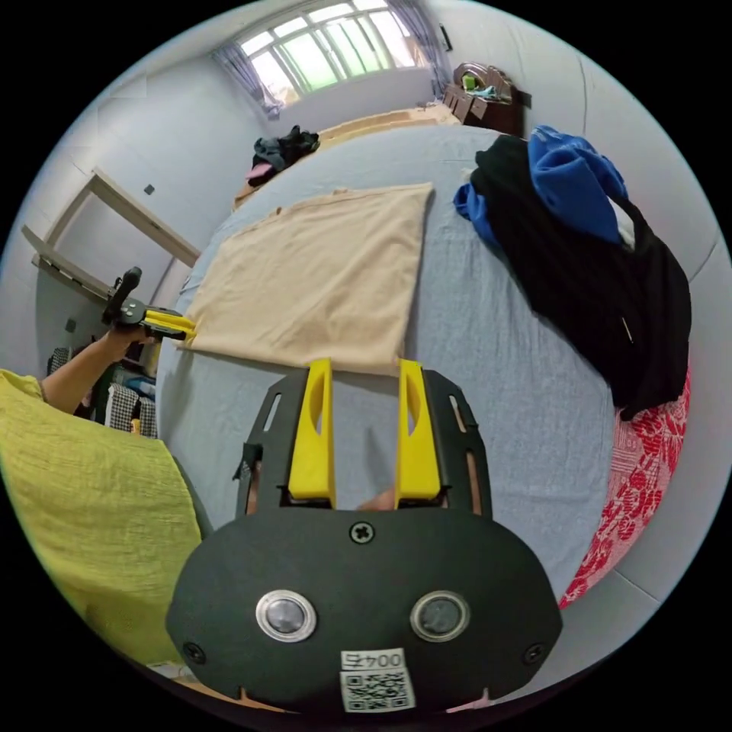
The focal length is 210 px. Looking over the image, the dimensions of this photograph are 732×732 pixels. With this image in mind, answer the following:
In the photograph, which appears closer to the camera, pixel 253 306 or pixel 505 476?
pixel 505 476

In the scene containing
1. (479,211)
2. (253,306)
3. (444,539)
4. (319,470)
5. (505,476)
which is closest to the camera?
(444,539)

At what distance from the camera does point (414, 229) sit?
26.1cm

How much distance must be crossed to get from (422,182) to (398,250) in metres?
0.231

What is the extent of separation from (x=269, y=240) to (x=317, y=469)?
1.676 ft

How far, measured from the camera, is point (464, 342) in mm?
215

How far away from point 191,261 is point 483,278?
109.33 inches

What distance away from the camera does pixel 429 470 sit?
6.5 cm

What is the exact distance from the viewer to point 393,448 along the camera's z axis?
0.204 metres

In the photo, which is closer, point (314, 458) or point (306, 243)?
point (314, 458)

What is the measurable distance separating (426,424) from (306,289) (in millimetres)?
293

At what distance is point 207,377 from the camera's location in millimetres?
334

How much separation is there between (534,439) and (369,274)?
0.267 metres

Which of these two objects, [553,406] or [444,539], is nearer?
[444,539]

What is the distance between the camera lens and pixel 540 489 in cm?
14.8

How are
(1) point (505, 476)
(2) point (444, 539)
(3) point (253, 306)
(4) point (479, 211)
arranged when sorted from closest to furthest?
(2) point (444, 539)
(1) point (505, 476)
(4) point (479, 211)
(3) point (253, 306)

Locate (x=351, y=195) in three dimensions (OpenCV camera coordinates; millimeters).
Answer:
(-33, -360, 350)

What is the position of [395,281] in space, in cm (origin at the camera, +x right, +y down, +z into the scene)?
(3.3, -10.7, 24.0)

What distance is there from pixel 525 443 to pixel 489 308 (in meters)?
0.151

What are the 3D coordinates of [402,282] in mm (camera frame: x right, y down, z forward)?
(42, -105, 237)

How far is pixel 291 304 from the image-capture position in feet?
1.007

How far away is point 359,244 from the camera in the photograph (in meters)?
0.289

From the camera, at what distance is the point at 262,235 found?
42.0 centimetres
